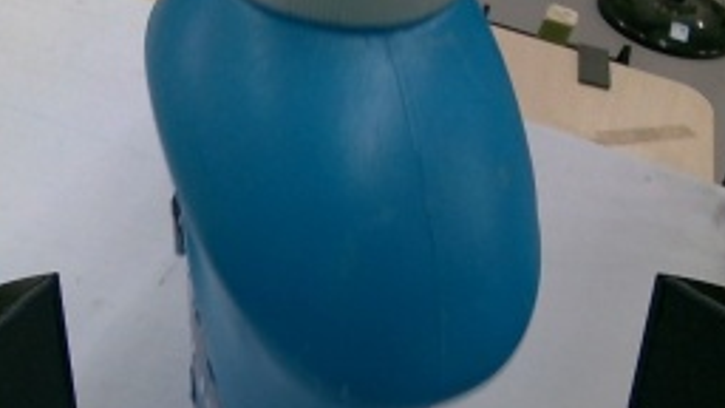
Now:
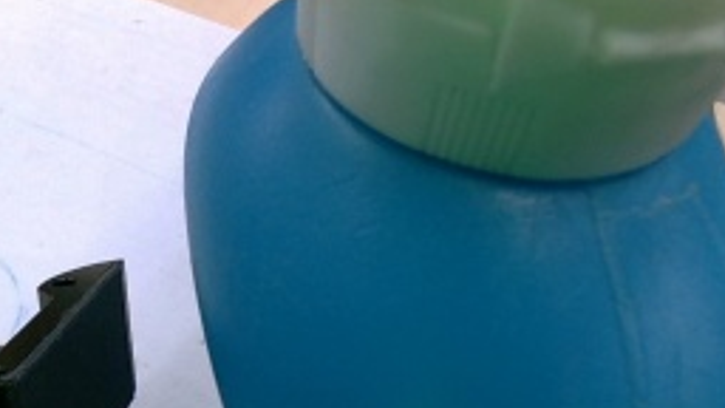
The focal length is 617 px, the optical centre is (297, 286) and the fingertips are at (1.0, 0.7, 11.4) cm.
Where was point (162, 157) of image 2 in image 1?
[114, 123]
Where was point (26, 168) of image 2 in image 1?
out of view
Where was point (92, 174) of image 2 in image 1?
[48, 141]
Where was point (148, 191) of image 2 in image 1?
[102, 155]
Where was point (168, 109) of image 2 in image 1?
[115, 80]
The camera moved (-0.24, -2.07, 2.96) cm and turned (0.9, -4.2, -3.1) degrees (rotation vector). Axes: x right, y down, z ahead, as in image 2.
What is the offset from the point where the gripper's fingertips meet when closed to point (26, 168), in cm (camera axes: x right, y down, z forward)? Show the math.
Same point in image 1: out of view, so can't triangulate
Depth: about 28.3 cm
Right of the camera = (x - centre x) * depth / focal length = (26 - 297) * 28.3 / 617 = -12.4 cm
Down from the camera = (y - centre y) * depth / focal length = (168 - 286) * 28.3 / 617 = -5.4 cm
From the fingertips = (right, down, depth) - fingertips = (-12.4, -5.4, 28.3) - (1.0, 0.7, 11.4) = (-13.4, -6.1, 16.9) cm
Would closing now pinch that exact spot? no
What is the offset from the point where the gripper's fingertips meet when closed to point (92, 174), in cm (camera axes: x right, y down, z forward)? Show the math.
Same point in image 1: (48, 141)
Lens distortion: small
Without the rotation = (48, 141) rotated by (-0.9, 4.2, 3.1) degrees = (108, 143)
Disparity in y = 143 - 174 = -31 px
Pixels from centre = 143 - 286 = -143 px
Depth = (focal length * move down - pixels from centre * move ahead) / disparity = (617 * (-2.07) - (-143) * 2.96) / (-31) = (-1277.19 - (-423.28)) / (-31) = -853.91 / (-31) = 27.5 cm
Right of the camera = (x - centre x) * depth / focal length = (92 - 297) * 27.5 / 617 = -9.1 cm
Down from the camera = (y - centre y) * depth / focal length = (174 - 286) * 27.5 / 617 = -5.0 cm
From the fingertips = (right, down, depth) - fingertips = (-9.1, -5.0, 27.5) - (1.0, 0.7, 11.4) = (-10.1, -5.7, 16.1) cm
Would closing now pinch that exact spot? no
